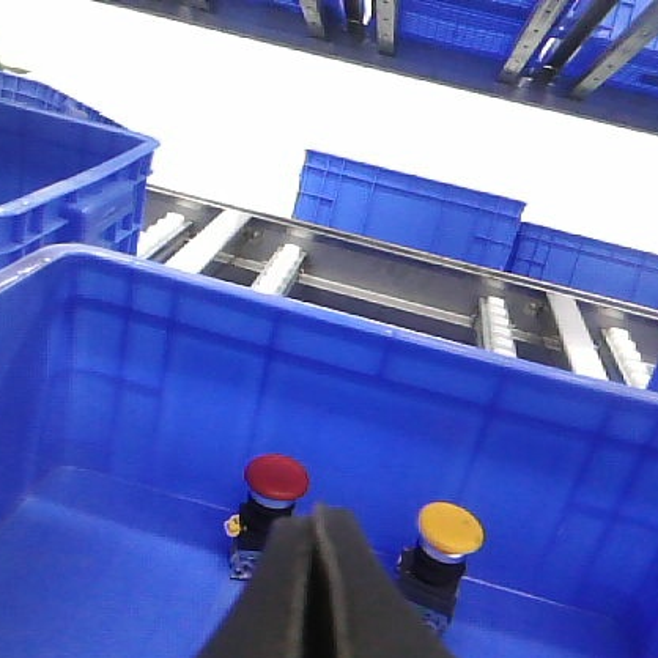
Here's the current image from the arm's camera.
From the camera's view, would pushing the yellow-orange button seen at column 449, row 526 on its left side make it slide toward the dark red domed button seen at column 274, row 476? no
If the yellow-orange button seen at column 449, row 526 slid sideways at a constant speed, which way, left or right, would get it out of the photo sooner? right
